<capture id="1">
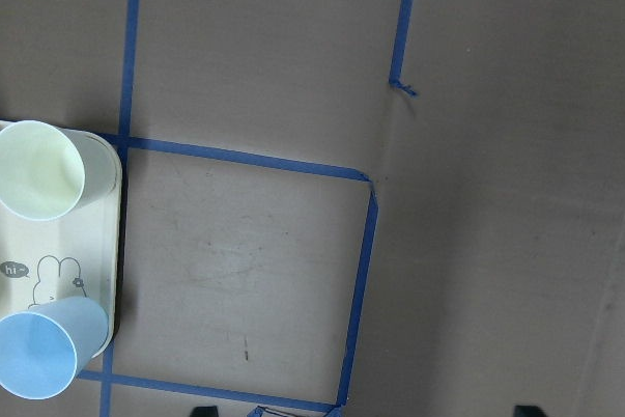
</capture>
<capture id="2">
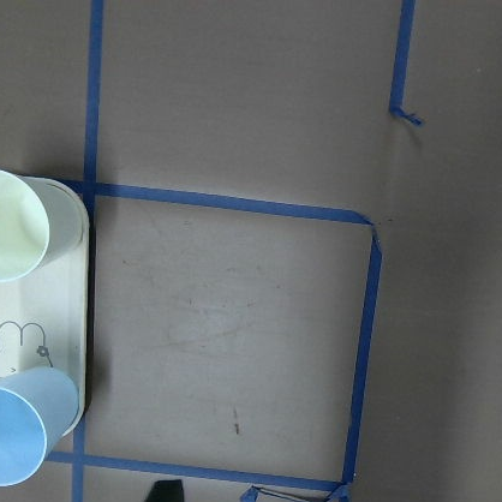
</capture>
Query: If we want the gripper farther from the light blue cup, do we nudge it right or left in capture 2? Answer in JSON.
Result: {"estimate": "right"}
